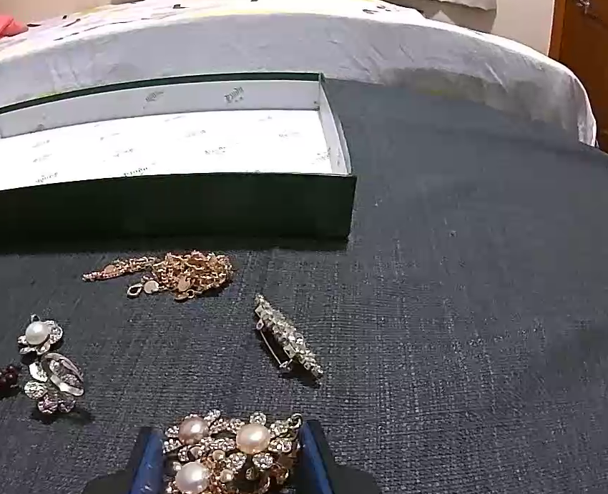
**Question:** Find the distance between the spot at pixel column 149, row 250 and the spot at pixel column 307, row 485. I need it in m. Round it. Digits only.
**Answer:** 0.14

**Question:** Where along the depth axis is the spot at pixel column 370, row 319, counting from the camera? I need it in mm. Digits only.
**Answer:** 171

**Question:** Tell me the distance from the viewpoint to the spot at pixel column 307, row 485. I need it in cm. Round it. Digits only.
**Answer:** 10

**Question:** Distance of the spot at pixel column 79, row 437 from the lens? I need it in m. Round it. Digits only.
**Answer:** 0.12

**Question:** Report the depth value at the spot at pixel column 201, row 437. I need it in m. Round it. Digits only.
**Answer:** 0.11

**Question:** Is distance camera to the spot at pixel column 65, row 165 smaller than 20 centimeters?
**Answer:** No

